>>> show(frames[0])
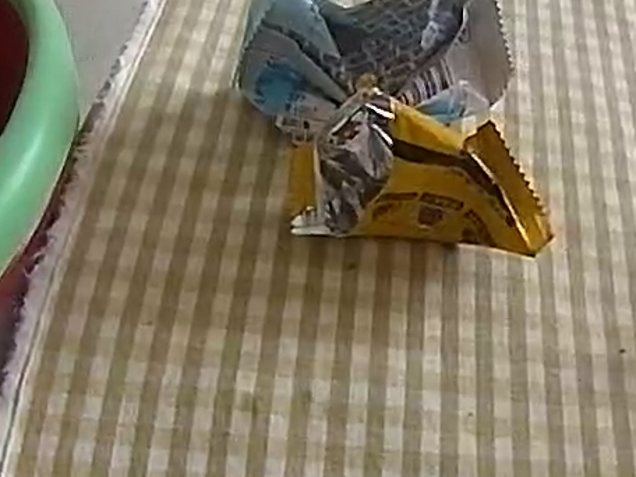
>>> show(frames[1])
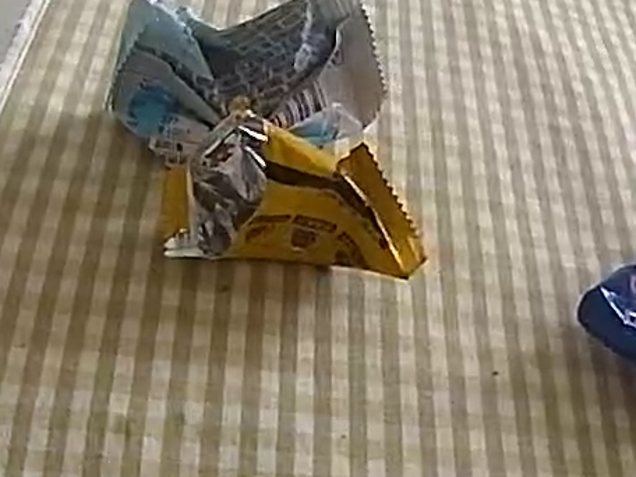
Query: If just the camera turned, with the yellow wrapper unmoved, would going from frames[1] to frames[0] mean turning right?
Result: no
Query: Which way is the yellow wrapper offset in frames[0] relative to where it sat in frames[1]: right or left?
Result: right
